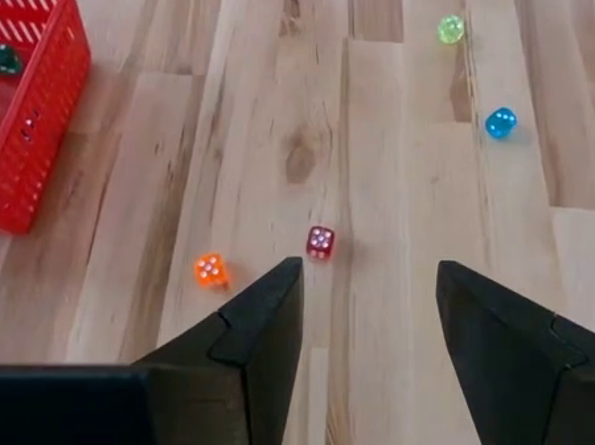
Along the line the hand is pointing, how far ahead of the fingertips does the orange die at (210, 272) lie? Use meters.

Approx. 0.103 m.

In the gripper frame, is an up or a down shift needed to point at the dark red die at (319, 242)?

It's down.

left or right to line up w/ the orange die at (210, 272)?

For the orange die at (210, 272), it's left.

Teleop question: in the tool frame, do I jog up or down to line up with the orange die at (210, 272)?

Move the gripper down.

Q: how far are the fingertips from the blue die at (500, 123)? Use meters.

The blue die at (500, 123) is 0.204 m away.

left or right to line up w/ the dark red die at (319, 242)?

Left, as far as I can tell.

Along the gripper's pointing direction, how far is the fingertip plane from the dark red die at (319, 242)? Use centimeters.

Close to 11.8 cm.

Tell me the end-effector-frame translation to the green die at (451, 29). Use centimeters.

It's 7.4 cm to the right, 7.4 cm up and 23.5 cm forward in the gripper's frame.

